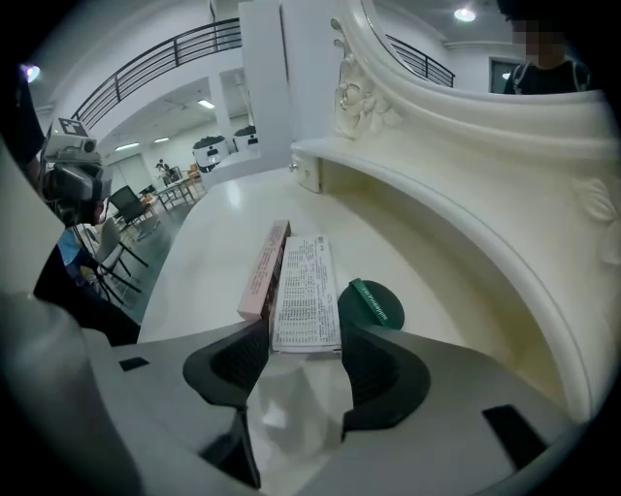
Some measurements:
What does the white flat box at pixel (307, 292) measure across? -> 5.2 cm wide.
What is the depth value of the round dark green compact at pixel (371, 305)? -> I'd say 10.6 cm.
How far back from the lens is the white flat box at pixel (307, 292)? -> It's about 12.1 cm away.
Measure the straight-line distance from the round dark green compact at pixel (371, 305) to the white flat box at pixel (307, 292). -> Straight line: 5.3 cm.
